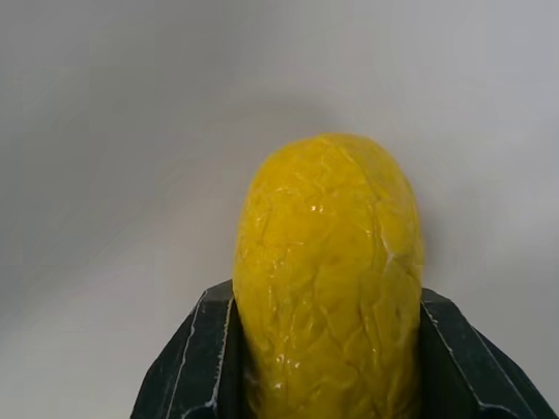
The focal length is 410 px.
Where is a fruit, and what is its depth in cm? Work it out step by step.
Position in the image: (330, 253)
Edge pixels: (238, 307), (418, 312)
Span in the image = √((418 − 238)² + (312 − 307)²) = 180 px
Actual span ≈ 3.1 cm
Distance from the camera = focal length × actual span ÷ span in the image = 410 × 3.1 ÷ 180 = 7.1 cm
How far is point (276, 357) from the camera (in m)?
0.07
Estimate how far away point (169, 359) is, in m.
0.06
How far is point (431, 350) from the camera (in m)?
0.07
